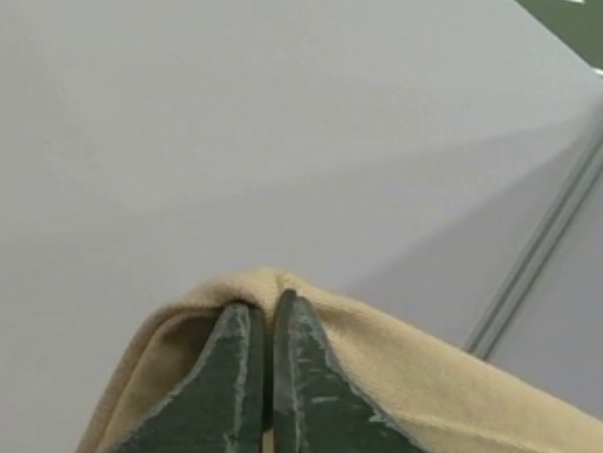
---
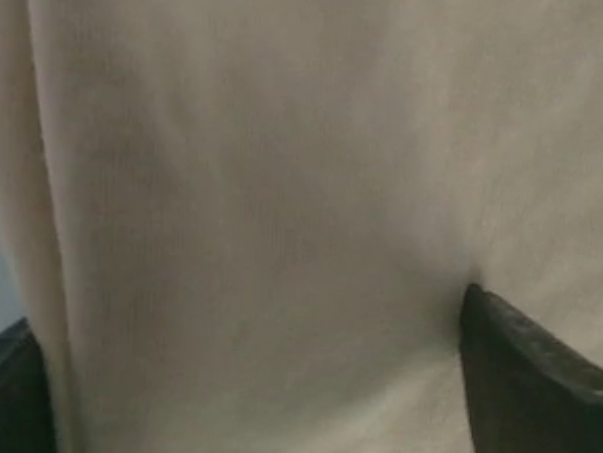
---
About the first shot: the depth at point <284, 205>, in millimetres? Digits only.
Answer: 1029
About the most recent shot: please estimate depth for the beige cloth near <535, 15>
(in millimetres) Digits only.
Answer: 128
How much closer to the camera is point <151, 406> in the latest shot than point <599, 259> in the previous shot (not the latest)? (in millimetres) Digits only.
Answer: 1095
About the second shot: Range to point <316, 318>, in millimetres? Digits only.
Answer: 133
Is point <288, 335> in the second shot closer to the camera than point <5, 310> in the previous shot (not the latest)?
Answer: yes
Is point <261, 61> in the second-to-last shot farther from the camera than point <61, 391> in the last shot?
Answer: yes
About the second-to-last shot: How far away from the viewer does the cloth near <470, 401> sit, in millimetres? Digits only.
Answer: 177
